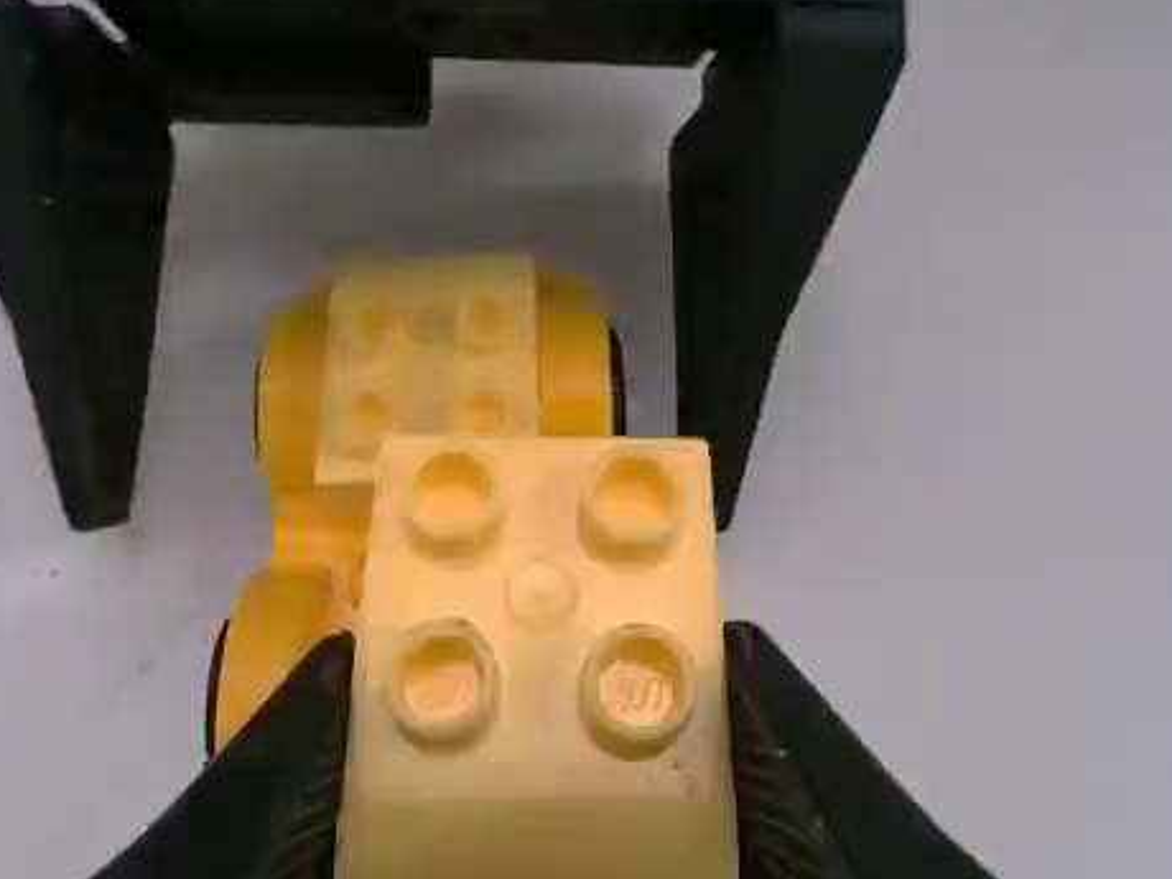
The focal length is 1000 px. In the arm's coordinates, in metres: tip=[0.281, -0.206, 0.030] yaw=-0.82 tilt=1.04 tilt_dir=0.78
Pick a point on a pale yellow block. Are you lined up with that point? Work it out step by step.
Pale yellow block: pixel (541, 594)
Spot straight below the gripper: (541, 684)
Offset right in the picture: about 0.001 m
Offset up in the picture: about 0.004 m
Picture right, in the arm's axes = (cos(yaw), sin(yaw)) = (cos(-0.82), sin(-0.82)) = (0.682, -0.731)
Picture up, in the arm's axes = (-sin(yaw), cos(yaw)) = (0.731, 0.682)
Move = offset right * picture right + offset up * picture up = 0.001 * (0.682, -0.731) + 0.004 * (0.731, 0.682) = (0.004, 0.002) m
Target = tip + move = (0.281, -0.206) + (0.004, 0.002) = (0.285, -0.204) m
Length of the move = sqrt(0.004^2 + 0.002^2) = 0.004 m
Lined up (within 0.02 m)? 0.004 < 0.02, so yes
